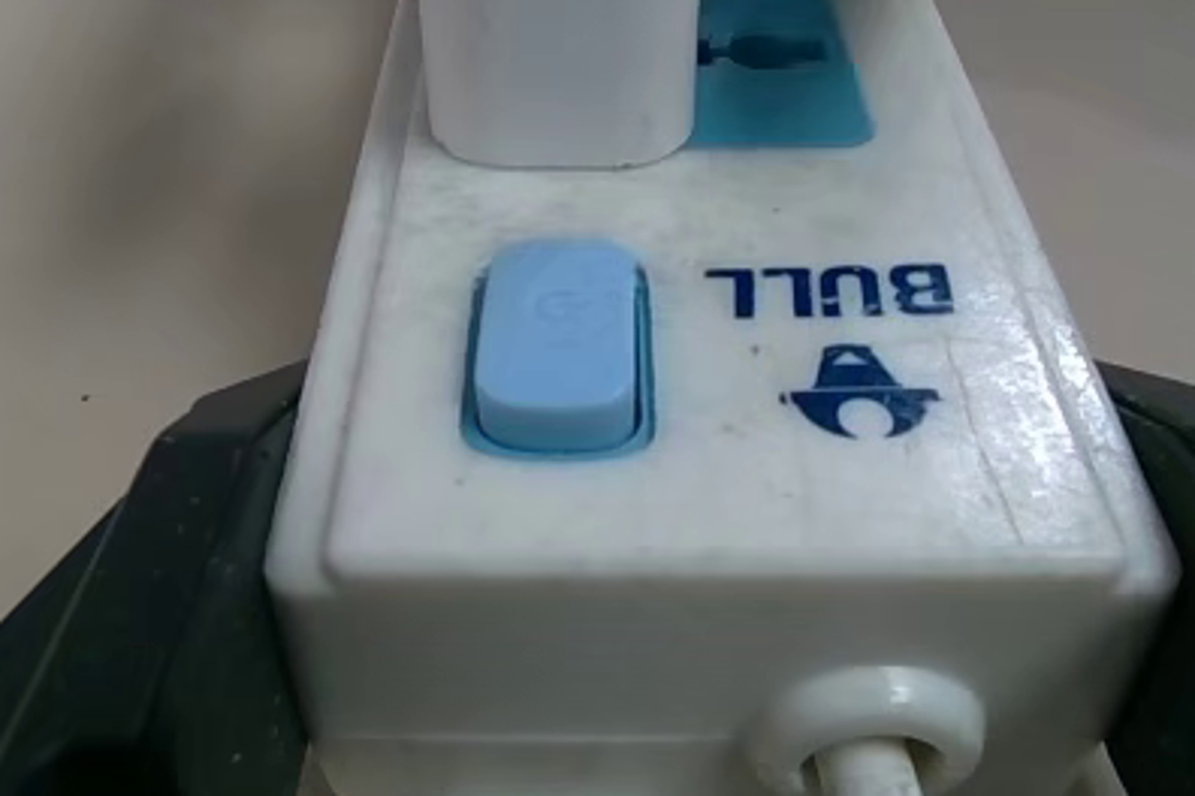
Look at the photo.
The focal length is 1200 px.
Operator: Set the gripper width for the blue switch: how wide is it?
Robot: approx. 1.2cm
Operator: how far is it the power strip to the blue switch
Robot: approx. 1.8cm
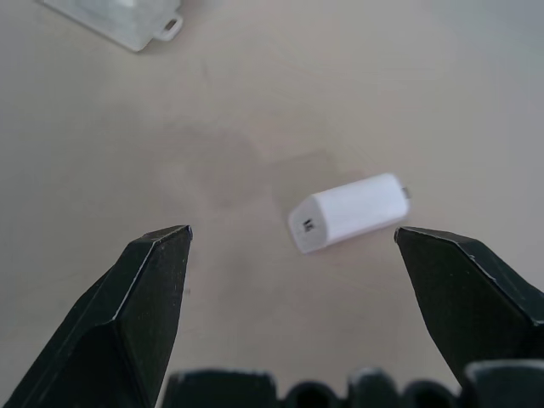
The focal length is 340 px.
Operator: Set the gripper width for the white charger: how wide is it?
Robot: approx. 2.3cm
